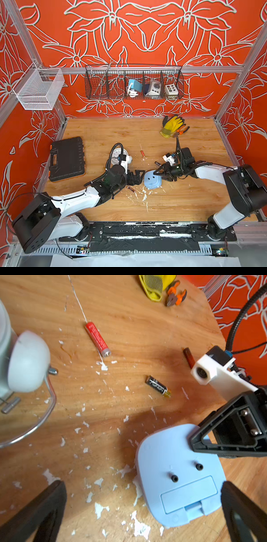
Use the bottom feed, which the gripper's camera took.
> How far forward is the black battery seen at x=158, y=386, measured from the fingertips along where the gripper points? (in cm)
17.4 centimetres
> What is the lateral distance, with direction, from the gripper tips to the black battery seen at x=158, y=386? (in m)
0.019 metres right
